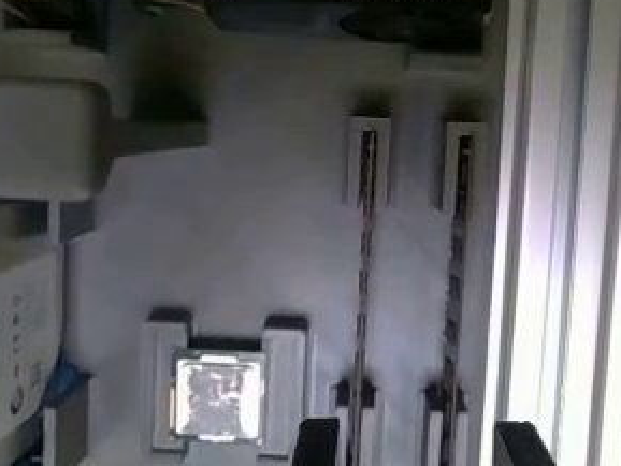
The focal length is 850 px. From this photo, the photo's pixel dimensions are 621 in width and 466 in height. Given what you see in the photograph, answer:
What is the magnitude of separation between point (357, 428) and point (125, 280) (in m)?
0.110

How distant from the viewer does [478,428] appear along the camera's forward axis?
345mm

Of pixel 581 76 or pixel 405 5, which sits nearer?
pixel 405 5

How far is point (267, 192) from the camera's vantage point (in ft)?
1.101

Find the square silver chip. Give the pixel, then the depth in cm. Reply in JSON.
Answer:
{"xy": [220, 396], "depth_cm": 33.9}

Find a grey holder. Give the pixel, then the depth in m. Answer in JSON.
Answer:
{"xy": [254, 119], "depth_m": 0.332}

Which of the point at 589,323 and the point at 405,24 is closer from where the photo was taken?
the point at 405,24

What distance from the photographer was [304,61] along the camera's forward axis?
32.7 cm

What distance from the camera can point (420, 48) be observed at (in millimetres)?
298

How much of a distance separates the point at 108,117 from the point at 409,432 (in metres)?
0.196

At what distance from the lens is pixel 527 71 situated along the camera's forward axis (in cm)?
32.9

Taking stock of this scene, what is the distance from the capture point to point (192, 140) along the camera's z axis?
31.7cm

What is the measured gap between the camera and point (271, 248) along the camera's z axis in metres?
0.339

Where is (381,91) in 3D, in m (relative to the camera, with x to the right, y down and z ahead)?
(0.028, -0.055, 0.327)

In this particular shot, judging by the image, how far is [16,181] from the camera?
20.4cm

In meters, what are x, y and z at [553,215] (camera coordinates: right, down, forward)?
(0.098, -0.007, 0.336)

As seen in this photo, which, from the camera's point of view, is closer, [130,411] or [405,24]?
[405,24]

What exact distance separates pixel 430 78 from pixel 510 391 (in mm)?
132

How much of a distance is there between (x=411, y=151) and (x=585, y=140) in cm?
7.0
